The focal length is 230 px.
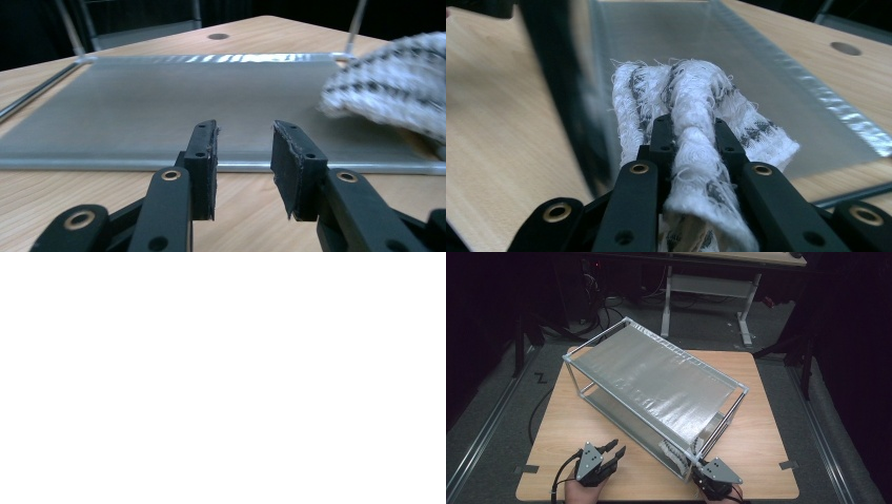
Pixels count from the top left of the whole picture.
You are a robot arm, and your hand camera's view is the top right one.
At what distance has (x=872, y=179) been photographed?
0.640ft

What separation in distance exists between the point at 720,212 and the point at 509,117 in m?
0.216

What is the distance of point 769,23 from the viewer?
447 mm

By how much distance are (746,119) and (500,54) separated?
0.297m

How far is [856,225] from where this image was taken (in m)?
0.053

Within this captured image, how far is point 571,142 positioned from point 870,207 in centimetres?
19.0

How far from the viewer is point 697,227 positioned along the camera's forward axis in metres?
0.068

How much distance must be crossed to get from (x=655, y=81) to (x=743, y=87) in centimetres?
17.9

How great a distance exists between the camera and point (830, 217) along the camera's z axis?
0.202 ft

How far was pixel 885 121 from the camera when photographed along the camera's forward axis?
256mm

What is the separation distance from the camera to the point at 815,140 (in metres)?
0.224

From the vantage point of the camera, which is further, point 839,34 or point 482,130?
point 839,34

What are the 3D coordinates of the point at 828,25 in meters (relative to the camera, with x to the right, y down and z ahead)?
(0.947, -0.596, 1.344)

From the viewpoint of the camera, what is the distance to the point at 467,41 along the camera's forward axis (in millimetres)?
291

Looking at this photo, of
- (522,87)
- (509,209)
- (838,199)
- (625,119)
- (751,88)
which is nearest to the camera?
(625,119)

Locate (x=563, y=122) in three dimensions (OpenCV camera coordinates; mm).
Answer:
(-96, -3, 209)

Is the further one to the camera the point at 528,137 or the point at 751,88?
the point at 751,88

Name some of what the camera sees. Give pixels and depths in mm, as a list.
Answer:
- cloth [693, 100]: 97 mm
